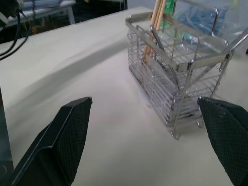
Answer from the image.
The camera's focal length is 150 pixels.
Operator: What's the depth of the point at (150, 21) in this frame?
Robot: 12.8 inches
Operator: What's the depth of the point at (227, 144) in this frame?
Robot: 2.8 inches
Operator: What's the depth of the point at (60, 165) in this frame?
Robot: 2.4 inches
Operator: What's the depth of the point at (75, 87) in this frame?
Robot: 15.4 inches
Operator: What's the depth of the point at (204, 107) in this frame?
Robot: 3.7 inches
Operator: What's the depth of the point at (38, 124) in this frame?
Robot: 12.2 inches
